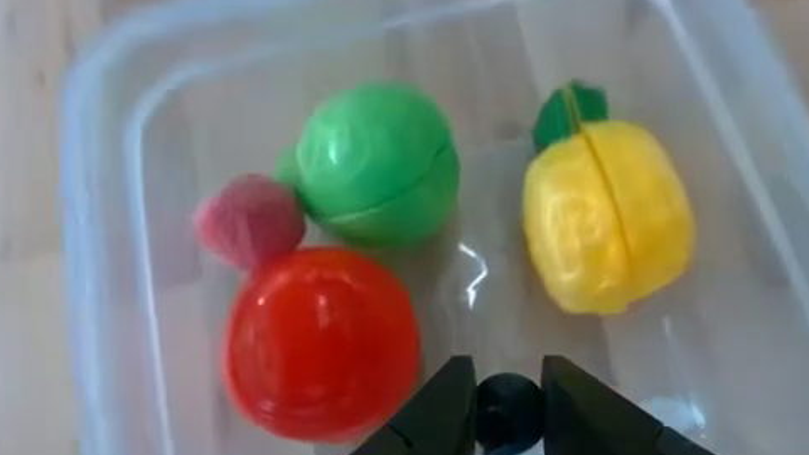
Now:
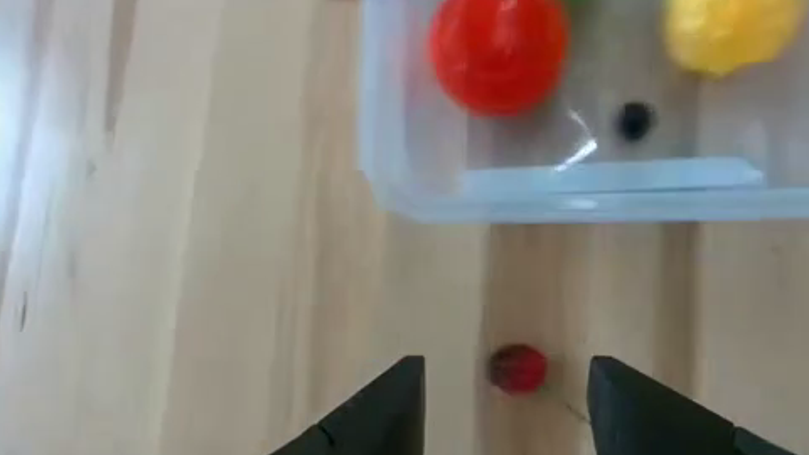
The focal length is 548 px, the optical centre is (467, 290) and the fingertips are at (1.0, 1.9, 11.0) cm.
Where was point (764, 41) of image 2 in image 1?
[659, 275]
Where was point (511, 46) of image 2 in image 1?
[340, 360]
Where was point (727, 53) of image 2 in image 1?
[618, 294]
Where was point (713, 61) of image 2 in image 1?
[603, 305]
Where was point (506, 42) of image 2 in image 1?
[329, 359]
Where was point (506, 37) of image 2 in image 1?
[328, 352]
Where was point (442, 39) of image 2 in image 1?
[238, 368]
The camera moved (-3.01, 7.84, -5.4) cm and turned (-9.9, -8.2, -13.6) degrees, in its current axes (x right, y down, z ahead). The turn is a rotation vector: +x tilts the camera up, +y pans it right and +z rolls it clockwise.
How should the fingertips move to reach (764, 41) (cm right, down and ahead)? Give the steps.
Same point in image 1: (659, 275)
Lens distortion: small
Without the rotation = (659, 275) rotated by (9.9, 8.2, 13.6) degrees = (765, 235)
Parallax in y = 235 − 41 = 194 px
Pixels from centre = 235 − 290 = -55 px
Depth = (focal length × move down − pixels from centre × move ahead) ÷ parallax = (548 × 7.84 − (-55) × (-5.4)) ÷ 194 = (4296.32 − 297) ÷ 194 = 3999.32 ÷ 194 = 20.6 cm
Right of the camera ≈ 11.3 cm
Down from the camera ≈ -9.5 cm
From the fingertips = (right, down, depth) − fingertips = (11.3, -9.5, 20.6) − (1.0, 1.9, 11.0) = (10.3, -11.4, 9.6) cm
Is that point where the fingertips would close? no
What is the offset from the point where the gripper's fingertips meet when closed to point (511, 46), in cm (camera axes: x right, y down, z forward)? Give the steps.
Same point in image 1: (340, 360)
Lens distortion: small
Without the rotation = (340, 360) rotated by (9.9, 8.2, 13.6) degrees = (419, 243)
Parallax in y = 243 − 46 = 197 px
Pixels from centre = 243 − 290 = -47 px
Depth = (focal length × move down − pixels from centre × move ahead) ÷ parallax = (548 × 7.84 − (-47) × (-5.4)) ÷ 197 = (4296.32 − 253.8) ÷ 197 = 4042.52 ÷ 197 = 20.5 cm
Right of the camera = (x − centre x) × depth ÷ focal length = (511 − 467) × 20.5 ÷ 548 = 1.6 cm
Down from the camera = (y − centre y) × depth ÷ focal length = (46 − 290) × 20.5 ÷ 548 = -9.1 cm
From the fingertips = (right, down, depth) − fingertips = (1.6, -9.1, 20.5) − (1.0, 1.9, 11.0) = (0.6, -11.0, 9.5) cm
Is that point where the fingertips would close? no
